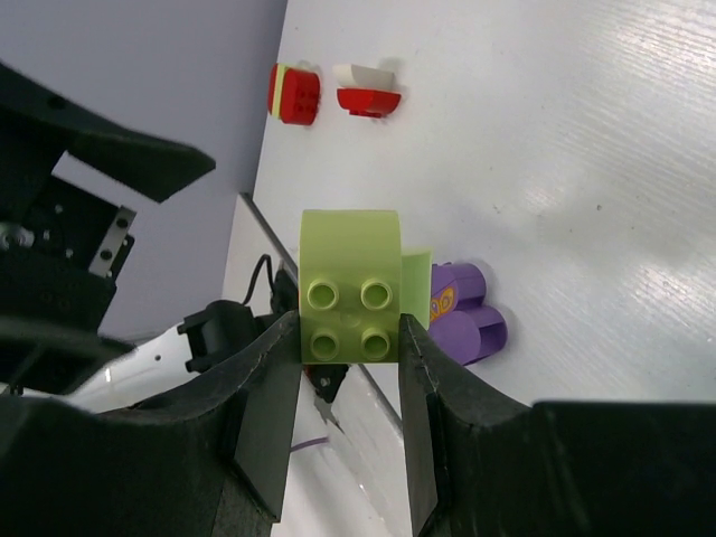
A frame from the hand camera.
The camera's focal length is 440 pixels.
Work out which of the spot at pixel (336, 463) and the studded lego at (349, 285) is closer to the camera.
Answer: The studded lego at (349, 285).
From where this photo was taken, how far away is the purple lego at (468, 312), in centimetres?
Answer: 32.3 cm.
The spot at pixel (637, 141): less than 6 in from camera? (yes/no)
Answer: No.
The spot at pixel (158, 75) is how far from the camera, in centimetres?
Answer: 59.2 cm.
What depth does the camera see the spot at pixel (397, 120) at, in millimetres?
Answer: 409 mm.
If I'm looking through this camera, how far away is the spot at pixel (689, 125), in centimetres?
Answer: 22.2 cm.
